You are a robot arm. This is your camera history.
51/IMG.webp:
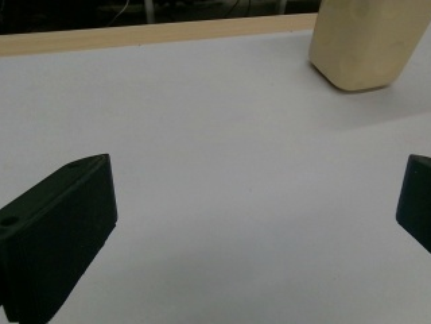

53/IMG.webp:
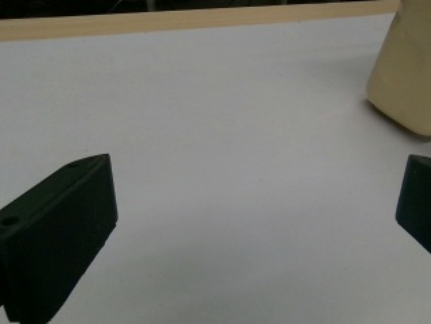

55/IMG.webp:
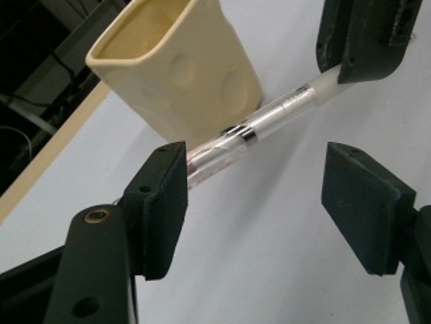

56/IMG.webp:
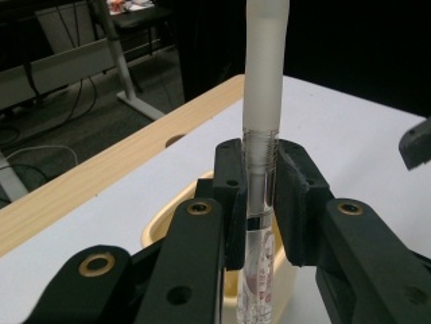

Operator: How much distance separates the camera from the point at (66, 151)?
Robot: approx. 1393 mm
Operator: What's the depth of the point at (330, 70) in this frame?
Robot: approx. 744 mm
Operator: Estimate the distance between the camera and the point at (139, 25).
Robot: approx. 1755 mm
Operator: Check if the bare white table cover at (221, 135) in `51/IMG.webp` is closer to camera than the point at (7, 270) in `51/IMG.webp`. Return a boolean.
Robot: false
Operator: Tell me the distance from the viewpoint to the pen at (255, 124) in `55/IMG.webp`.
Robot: approx. 120 mm
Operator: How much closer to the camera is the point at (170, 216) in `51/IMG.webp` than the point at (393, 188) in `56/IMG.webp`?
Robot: 131 mm
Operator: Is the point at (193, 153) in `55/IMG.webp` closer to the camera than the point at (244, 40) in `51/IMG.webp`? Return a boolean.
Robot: true
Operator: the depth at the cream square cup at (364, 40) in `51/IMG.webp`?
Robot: approx. 256 mm
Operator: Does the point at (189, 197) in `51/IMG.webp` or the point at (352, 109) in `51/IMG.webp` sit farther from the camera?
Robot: the point at (352, 109) in `51/IMG.webp`
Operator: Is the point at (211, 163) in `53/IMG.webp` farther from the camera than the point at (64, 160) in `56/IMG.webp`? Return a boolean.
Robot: false
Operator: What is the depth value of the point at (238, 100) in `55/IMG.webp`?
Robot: approx. 229 mm
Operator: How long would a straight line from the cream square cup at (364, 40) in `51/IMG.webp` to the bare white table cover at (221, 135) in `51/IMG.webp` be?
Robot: approx. 157 mm
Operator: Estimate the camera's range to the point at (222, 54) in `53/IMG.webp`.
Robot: approx. 316 mm
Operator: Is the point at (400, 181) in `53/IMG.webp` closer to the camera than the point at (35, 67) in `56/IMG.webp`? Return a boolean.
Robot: true
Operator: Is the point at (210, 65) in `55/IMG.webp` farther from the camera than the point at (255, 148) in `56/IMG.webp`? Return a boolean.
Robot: true
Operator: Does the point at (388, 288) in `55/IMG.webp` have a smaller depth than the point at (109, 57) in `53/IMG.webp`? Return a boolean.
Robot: true
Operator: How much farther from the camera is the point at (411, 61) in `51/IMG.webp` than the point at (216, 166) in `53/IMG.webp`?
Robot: 133 mm
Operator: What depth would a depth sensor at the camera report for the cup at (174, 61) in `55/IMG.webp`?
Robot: approx. 179 mm
